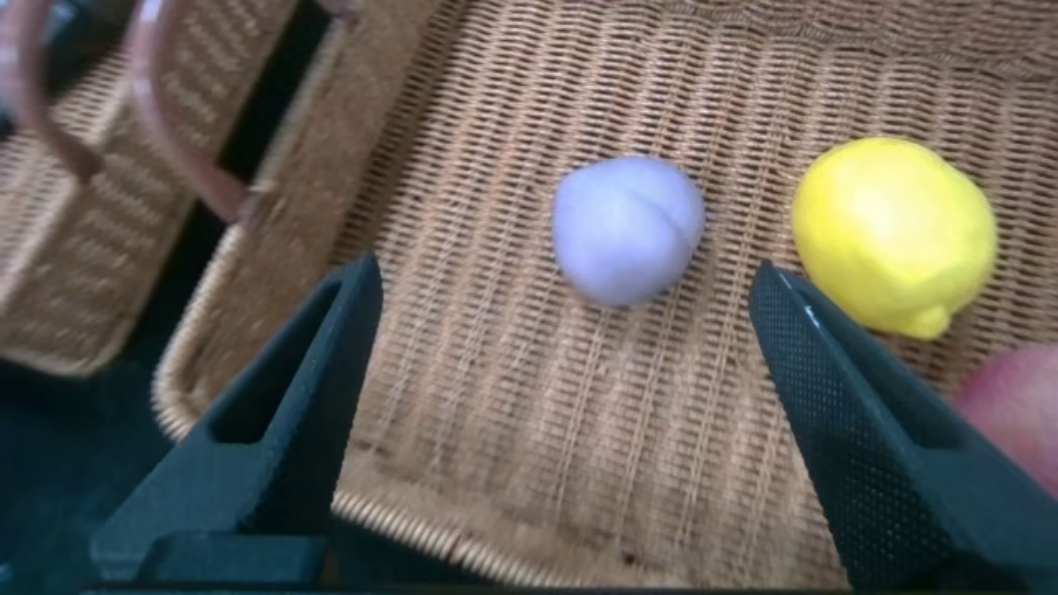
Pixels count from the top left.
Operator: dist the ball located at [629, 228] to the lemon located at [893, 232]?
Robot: 9.6 centimetres
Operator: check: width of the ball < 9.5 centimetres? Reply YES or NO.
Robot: YES
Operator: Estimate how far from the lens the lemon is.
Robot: 19.5 centimetres
